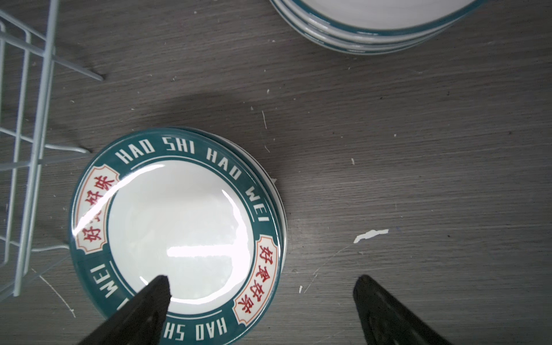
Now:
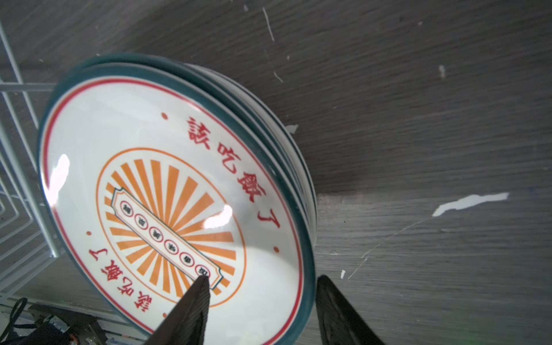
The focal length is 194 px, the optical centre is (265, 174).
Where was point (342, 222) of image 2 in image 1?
[301, 247]
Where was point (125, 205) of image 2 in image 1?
moved
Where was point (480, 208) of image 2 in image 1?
[377, 238]
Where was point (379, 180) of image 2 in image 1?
[324, 218]
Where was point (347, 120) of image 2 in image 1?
[306, 179]
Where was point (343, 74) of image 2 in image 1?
[305, 153]
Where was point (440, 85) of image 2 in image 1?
[352, 168]
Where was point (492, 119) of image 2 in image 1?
[376, 188]
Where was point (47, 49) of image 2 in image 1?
[83, 96]
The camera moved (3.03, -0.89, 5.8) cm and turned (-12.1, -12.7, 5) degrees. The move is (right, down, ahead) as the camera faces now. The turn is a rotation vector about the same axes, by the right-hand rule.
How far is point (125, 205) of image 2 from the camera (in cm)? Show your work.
In image 1: it moved, so can't triangulate
Estimated depth ≈ 12.2 cm
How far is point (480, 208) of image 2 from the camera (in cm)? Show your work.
In image 1: (377, 238)
Lens distortion: small
Without the rotation = (377, 238) rotated by (12.1, 12.7, -5) degrees = (441, 189)
Disparity in x = 441 - 480 = -39 px
Pixels from centre = 441 - 265 = 176 px
Depth = (focal length · move right - pixels from centre · move ahead) / disparity = (194 · 3.03 - 176 · 5.8) / (-39) = (587.82 - 1020.8) / (-39) = -432.98 / (-39) = 11.1 cm
